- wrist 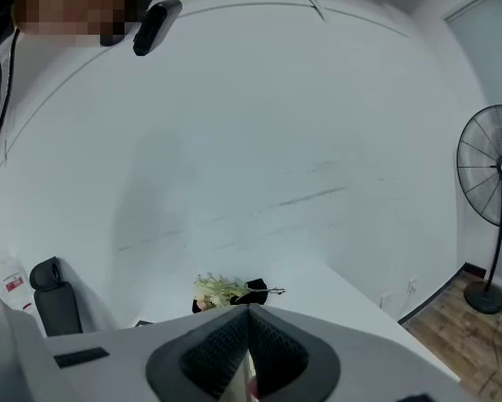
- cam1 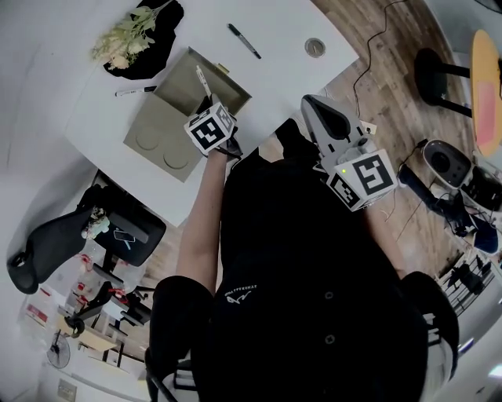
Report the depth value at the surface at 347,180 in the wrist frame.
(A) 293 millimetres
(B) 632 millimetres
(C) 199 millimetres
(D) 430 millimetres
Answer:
(B)
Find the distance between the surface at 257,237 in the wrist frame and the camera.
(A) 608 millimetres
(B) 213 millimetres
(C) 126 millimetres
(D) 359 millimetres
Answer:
(A)
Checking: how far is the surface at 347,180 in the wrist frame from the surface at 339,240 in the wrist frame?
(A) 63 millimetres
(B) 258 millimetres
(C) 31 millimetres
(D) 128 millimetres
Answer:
(B)
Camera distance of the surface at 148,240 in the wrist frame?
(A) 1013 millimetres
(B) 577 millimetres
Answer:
(B)
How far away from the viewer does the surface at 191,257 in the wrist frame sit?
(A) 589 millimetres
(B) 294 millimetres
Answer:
(A)
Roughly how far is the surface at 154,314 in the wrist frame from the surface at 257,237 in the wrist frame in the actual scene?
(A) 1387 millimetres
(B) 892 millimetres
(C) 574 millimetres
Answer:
(C)
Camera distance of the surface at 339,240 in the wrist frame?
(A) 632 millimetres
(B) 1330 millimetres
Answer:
(A)
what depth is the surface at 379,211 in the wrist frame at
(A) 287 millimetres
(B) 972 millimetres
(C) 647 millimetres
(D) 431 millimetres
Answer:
(C)
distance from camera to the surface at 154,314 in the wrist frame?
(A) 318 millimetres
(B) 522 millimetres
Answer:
(B)
